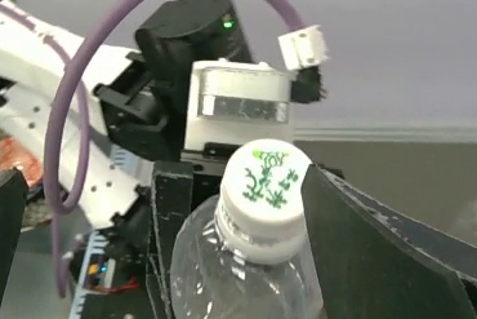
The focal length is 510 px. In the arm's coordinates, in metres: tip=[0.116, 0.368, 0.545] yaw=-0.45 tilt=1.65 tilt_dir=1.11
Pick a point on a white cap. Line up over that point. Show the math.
White cap: at (261, 220)
Spot straight below the gripper: (180, 288)
Offset right in the picture ~ 0.028 m
Offset up in the picture ~ -0.007 m (measured in the arm's xy plane; from this camera angle, the point appears above the landing spot)
Picture right, in the arm's axes = (cos(yaw), sin(yaw)) = (cos(-0.45), sin(-0.45)) = (0.900, -0.435)
Picture up, in the arm's axes = (-sin(yaw), cos(yaw)) = (0.435, 0.900)
Move = offset right * picture right + offset up * picture up = 0.028 * (0.900, -0.435) + (-0.007) * (0.435, 0.900) = (0.022, -0.018) m
New position = tip + move = (0.116, 0.368) + (0.022, -0.018) = (0.138, 0.350) m
Length of the move = sqrt(0.022**2 + (-0.018)**2) = 0.028 m
Lined up to begin with (within 0.02 m)? 0.028 >= 0.02, so no
